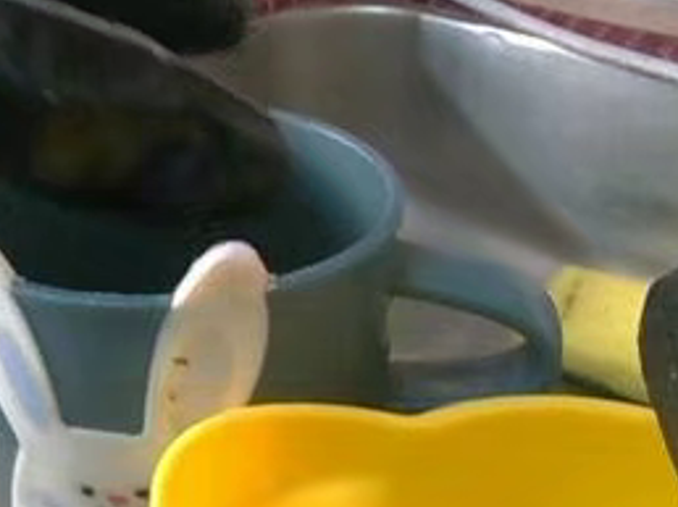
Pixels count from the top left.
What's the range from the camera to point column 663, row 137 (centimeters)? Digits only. 55.8
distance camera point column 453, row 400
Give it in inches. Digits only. 7.3
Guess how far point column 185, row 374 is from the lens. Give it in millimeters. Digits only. 157
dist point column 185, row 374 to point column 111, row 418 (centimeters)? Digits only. 1.6
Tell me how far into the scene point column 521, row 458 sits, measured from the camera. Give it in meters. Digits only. 0.170
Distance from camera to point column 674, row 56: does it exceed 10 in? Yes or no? yes
